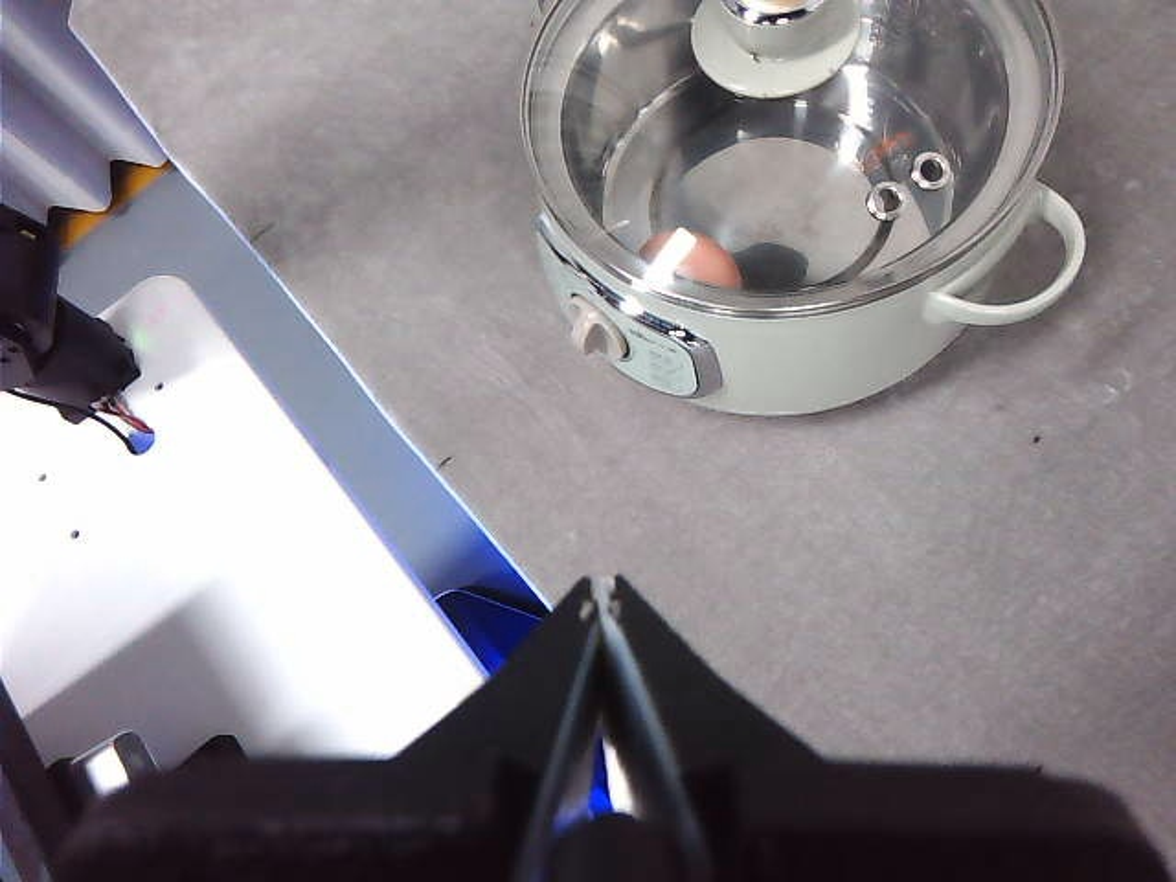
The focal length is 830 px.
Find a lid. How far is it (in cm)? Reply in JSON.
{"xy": [822, 197], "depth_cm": 46.6}
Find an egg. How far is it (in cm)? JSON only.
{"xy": [684, 252], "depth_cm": 43.4}
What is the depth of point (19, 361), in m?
0.458
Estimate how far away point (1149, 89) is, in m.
0.497
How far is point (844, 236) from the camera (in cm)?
45.5
